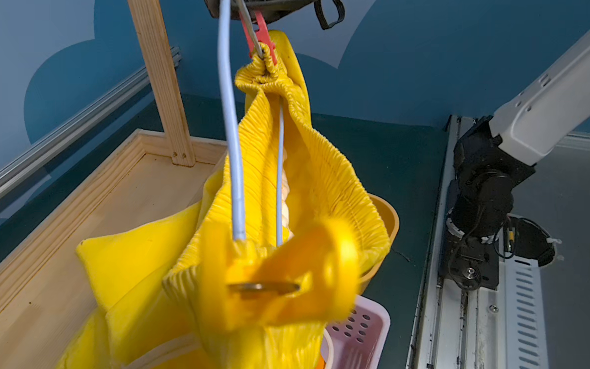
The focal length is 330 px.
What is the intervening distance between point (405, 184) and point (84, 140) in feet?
2.13

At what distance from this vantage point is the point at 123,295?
22.8 centimetres

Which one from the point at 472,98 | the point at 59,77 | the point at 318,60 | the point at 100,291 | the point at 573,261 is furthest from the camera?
the point at 318,60

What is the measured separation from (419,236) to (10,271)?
604mm

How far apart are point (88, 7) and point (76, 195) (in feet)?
1.26

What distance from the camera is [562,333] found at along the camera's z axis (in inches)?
16.93

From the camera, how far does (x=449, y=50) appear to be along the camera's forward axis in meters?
0.69

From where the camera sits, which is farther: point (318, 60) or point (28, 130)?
point (318, 60)

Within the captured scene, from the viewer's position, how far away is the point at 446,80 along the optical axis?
2.383 feet

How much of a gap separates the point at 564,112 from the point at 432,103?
37.1 centimetres

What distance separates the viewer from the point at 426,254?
1.677ft

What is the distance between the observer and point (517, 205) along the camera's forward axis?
58.2 centimetres

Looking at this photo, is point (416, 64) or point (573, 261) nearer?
point (573, 261)

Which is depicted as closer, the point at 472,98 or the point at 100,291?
the point at 100,291

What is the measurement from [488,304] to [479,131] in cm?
20.6

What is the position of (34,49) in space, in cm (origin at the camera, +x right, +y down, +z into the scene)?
(-47.7, -23.1, 57.3)

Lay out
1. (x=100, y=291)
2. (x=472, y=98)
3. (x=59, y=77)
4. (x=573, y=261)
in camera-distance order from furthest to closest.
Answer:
(x=472, y=98) > (x=59, y=77) > (x=573, y=261) > (x=100, y=291)

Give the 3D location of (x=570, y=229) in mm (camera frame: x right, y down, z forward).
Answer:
(400, 65, 548)

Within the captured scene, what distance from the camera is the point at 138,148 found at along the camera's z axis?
0.65 m

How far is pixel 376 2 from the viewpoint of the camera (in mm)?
684

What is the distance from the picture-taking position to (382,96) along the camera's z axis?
30.77 inches

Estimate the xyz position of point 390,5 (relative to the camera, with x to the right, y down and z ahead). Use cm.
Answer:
(16.9, -30.5, 67.9)

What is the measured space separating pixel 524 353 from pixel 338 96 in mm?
574
